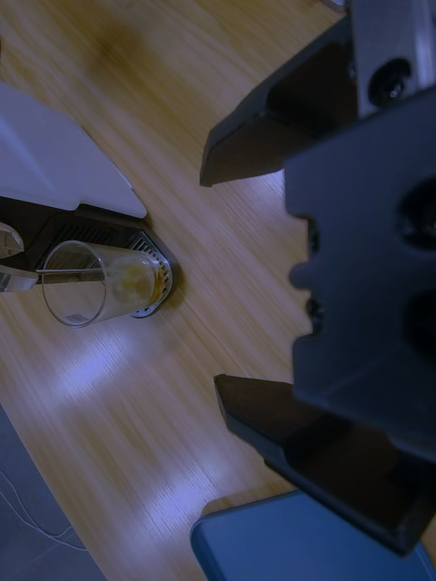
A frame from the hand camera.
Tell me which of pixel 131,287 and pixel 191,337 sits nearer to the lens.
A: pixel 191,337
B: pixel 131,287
B: pixel 131,287
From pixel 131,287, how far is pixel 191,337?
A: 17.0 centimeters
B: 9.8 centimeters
B: 9.8 centimeters
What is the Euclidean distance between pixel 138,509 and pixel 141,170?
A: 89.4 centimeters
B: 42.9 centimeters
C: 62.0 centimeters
B: 42.9 centimeters
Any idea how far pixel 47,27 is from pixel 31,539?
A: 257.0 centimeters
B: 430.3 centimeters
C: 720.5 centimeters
A: 257.0 centimeters
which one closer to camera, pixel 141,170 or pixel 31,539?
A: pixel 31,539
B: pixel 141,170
B: pixel 141,170
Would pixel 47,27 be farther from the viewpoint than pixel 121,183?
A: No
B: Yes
B: Yes
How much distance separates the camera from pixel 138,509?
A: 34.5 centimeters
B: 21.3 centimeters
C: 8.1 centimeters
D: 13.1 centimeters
A: 34.5 centimeters
